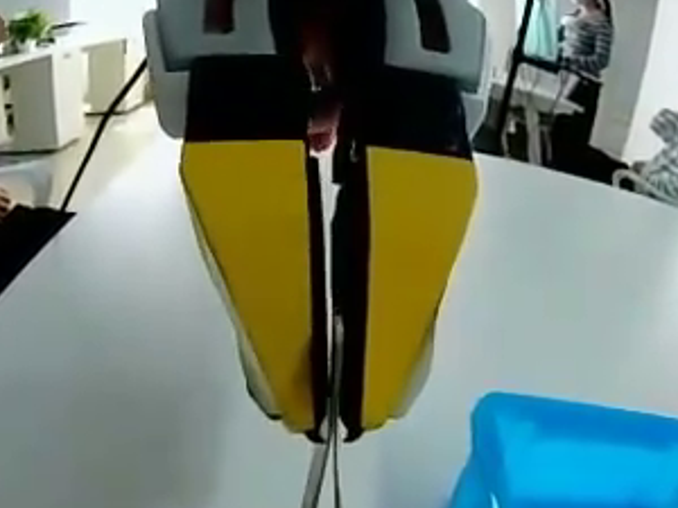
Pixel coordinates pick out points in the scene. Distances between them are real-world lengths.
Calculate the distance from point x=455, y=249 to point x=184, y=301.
I get 8.7 inches.

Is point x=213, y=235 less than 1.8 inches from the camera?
no

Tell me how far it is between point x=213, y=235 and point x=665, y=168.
About 80.4 inches, straight-line.

